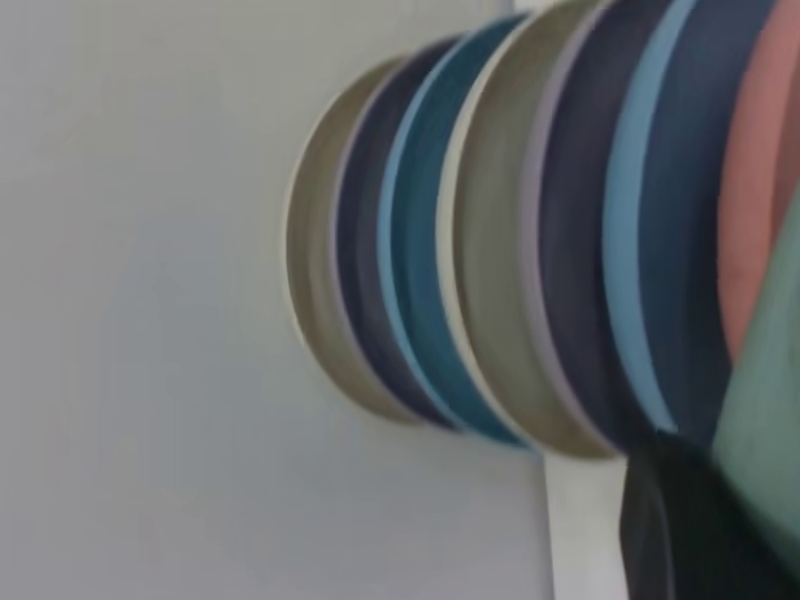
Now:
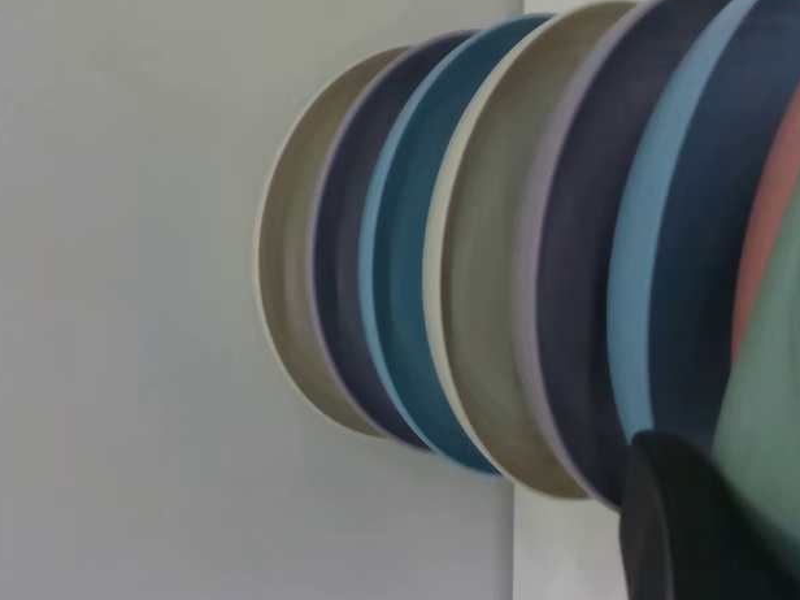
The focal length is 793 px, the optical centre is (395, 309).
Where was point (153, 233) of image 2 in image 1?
[186, 253]
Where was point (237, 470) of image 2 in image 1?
[280, 470]
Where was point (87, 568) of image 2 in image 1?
[151, 570]
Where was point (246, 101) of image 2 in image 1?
[259, 125]
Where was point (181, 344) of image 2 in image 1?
[219, 355]
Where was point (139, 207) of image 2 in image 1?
[171, 230]
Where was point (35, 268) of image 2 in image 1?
[82, 294]
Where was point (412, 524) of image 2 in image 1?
[450, 510]
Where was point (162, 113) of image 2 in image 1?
[185, 143]
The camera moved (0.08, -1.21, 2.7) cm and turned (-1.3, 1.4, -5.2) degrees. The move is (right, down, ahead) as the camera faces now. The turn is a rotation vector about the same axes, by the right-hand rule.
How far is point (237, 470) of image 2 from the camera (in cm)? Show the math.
Same point in image 1: (280, 470)
Lens distortion: small
Without the rotation = (280, 470) rotated by (1.3, -1.4, 5.2) degrees = (247, 440)
Shift in y = 440 - 470 = -30 px
Pixels from centre = 440 - 309 = 131 px
Depth = (focal length * move down - pixels from centre * move ahead) / shift = (793 * (-1.21) - 131 * 2.7) / (-30) = (-959.53 - 353.7) / (-30) = -1313.23 / (-30) = 43.8 cm
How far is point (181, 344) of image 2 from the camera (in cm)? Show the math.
Same point in image 1: (219, 355)
Lens distortion: small
Without the rotation = (219, 355) rotated by (1.3, -1.4, 5.2) degrees = (196, 320)
Shift in y = 320 - 344 = -24 px
Pixels from centre = 320 - 309 = 11 px
Depth = (focal length * move down - pixels from centre * move ahead) / shift = (793 * (-1.21) - 11 * 2.7) / (-24) = (-959.53 - 29.7) / (-24) = -989.23 / (-24) = 41.2 cm
